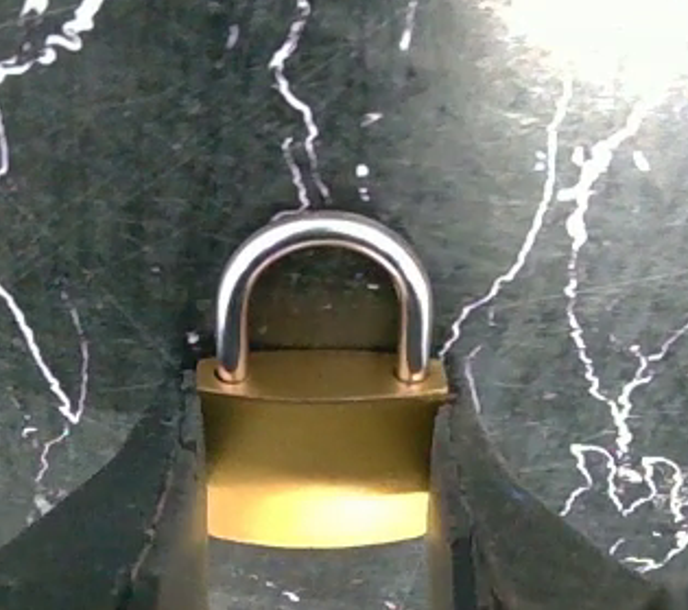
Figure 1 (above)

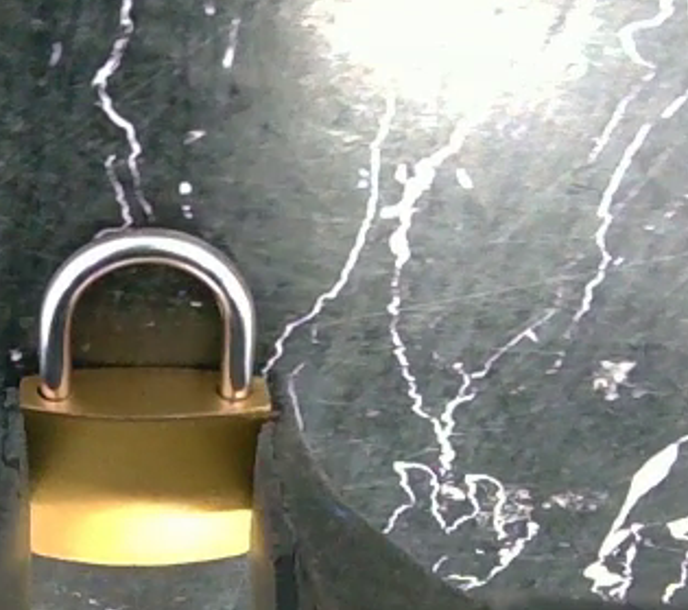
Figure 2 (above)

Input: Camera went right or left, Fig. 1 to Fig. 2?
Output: right
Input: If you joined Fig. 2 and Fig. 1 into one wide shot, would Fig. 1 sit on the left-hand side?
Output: yes
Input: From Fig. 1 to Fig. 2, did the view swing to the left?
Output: no
